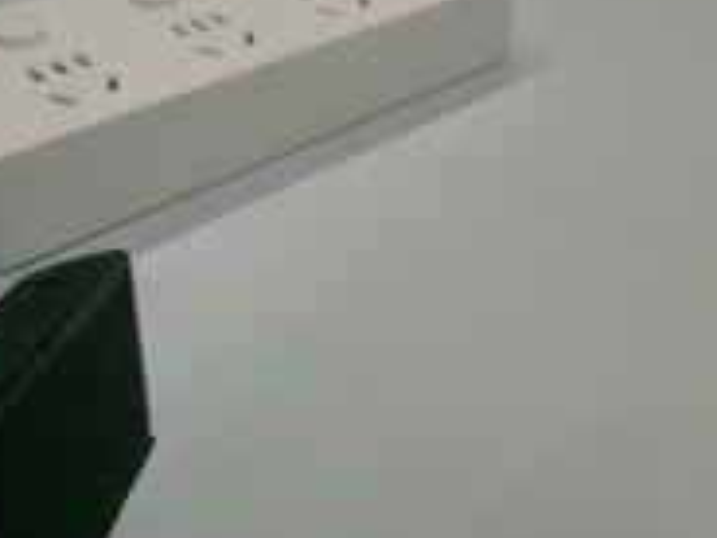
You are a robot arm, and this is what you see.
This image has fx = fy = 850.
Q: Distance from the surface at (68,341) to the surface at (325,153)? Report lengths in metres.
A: Around 0.178 m, point to point.
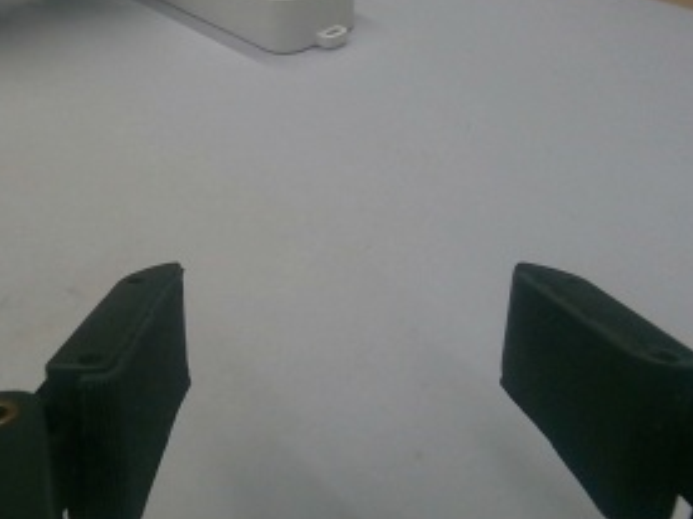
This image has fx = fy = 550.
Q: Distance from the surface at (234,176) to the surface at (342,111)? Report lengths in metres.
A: Around 0.073 m, point to point.
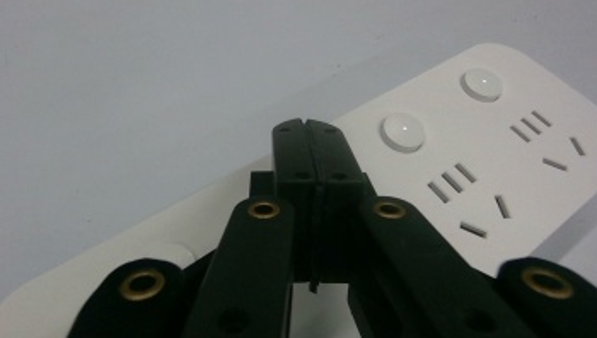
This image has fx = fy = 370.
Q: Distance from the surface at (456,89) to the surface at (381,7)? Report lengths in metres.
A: Around 0.102 m, point to point.
